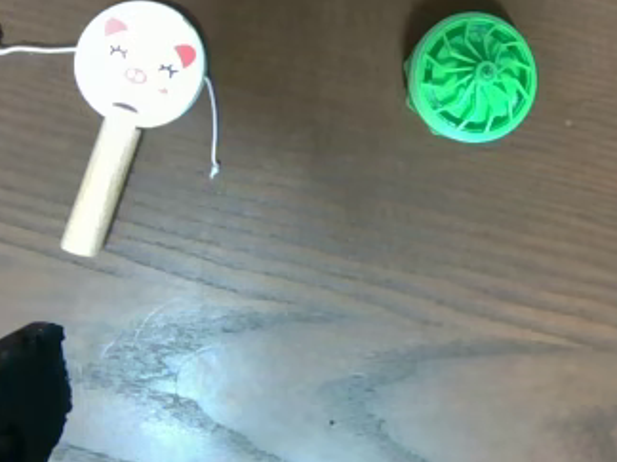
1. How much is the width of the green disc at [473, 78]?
About 5.2 cm
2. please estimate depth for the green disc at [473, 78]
About 24.1 cm
